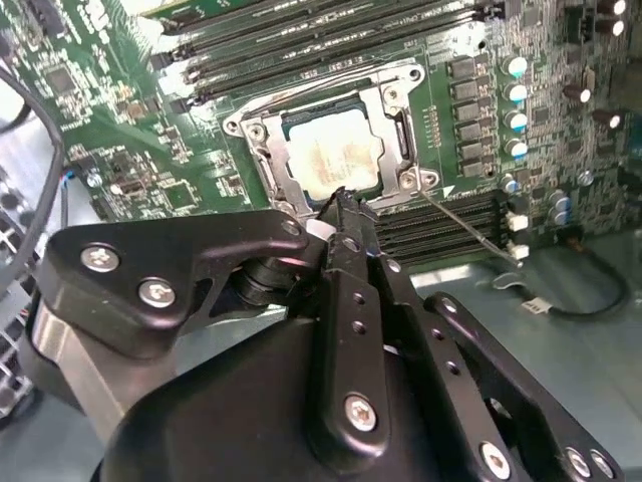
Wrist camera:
Input: Which one is more in the foreground, the point at column 454, row 463 or the point at column 533, row 19?
Output: The point at column 454, row 463.
Input: Find how much deeper the point at column 457, row 261 is than the point at column 558, row 171 in this image. Report lengths in cm.
Output: 3.3 centimetres.
Input: What's the camera's distance to the point at column 287, row 343 (cm)?
Output: 7.8 centimetres.
Input: Tell me the distance from the viewpoint to the point at column 466, row 282. Report lengths in cm.
Output: 24.0 centimetres.
Input: Tell me the distance from the camera to the point at column 606, row 92. Report lengths in cm.
Output: 19.0 centimetres.
Input: Kindly provide the distance between the point at column 558, row 171 and the point at column 533, row 19. Report lengths in cm.
Output: 8.0 centimetres.
Input: Say how far the point at column 606, row 92 is from the point at column 287, row 343. Report lengths in cm.
Output: 20.5 centimetres.
Input: Estimate, in the real 3D scene, the distance from the point at column 457, row 261 to the point at column 466, row 282. Report lengths in cm.
Output: 1.4 centimetres.
